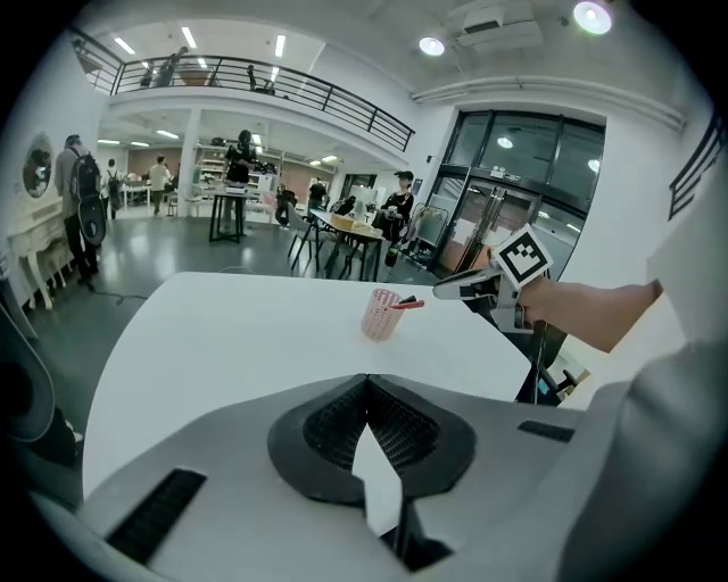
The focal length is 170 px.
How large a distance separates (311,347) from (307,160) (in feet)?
21.858

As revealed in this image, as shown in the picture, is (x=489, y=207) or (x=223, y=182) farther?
(x=489, y=207)

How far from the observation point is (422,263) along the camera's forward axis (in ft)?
14.154

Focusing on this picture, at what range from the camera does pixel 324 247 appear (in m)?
3.112

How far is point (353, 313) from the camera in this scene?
1.558ft

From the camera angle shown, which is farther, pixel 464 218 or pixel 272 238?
pixel 464 218

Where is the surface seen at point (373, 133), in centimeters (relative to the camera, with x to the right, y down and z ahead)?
(24.8, -418.5, 363.6)

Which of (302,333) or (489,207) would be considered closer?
(302,333)

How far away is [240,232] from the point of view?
99.63 inches

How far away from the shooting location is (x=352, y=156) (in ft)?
14.550

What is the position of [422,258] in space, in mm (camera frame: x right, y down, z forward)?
(1519, -831, 4322)

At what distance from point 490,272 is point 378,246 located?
1788mm

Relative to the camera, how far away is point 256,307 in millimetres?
365

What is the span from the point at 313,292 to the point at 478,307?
1.387ft

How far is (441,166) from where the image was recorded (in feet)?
12.183

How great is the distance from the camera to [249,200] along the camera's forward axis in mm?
4002

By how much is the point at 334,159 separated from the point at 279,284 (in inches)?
247.65
